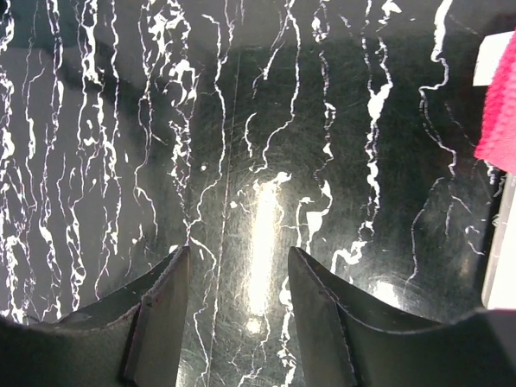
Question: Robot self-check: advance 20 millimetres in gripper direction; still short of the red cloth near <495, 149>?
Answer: Yes.

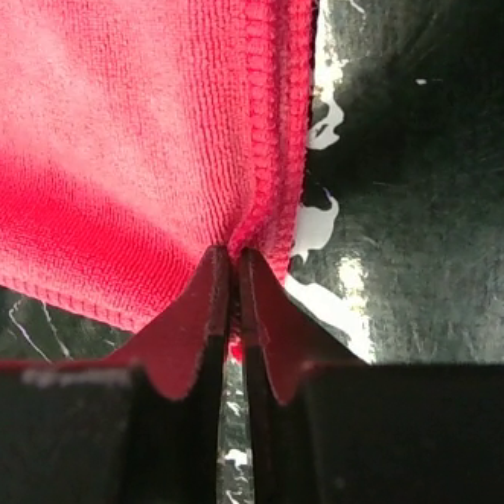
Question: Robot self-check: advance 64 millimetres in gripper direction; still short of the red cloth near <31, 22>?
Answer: No.

